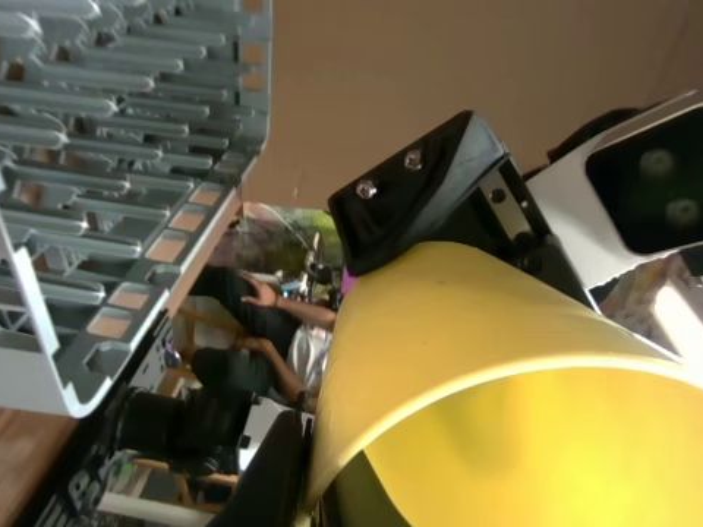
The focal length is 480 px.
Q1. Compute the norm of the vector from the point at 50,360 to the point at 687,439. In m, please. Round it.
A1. 0.26 meters

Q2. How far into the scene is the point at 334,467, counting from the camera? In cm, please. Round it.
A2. 7 centimeters

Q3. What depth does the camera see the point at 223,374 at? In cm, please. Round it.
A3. 49 centimeters

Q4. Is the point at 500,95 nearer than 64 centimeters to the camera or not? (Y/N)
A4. N

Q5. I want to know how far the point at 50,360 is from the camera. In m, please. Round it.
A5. 0.23 meters

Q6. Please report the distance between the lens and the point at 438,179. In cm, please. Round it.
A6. 16 centimeters

